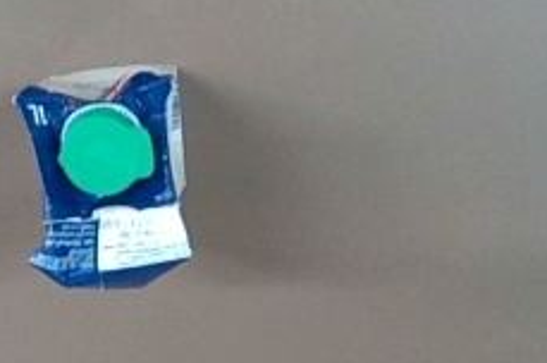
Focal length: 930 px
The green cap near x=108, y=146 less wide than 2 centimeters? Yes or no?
no
